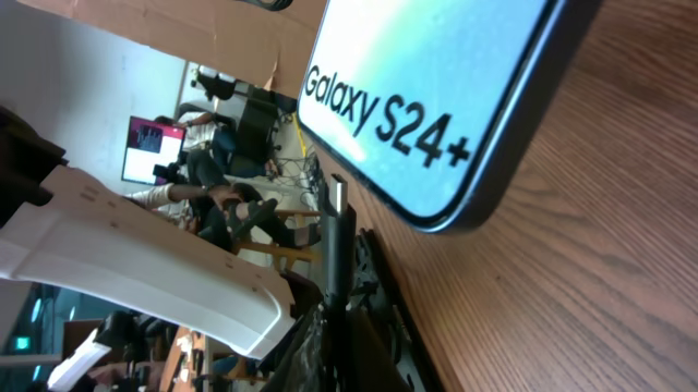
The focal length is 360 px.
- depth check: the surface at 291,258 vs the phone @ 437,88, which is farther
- the surface at 291,258
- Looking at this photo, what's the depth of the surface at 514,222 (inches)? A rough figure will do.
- about 12 in
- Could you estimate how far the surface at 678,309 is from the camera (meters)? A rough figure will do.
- about 0.21 m
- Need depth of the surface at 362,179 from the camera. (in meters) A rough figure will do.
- about 0.07 m
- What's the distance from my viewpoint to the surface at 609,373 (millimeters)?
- about 230 mm
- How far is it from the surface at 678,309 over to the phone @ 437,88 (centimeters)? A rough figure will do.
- about 25 cm
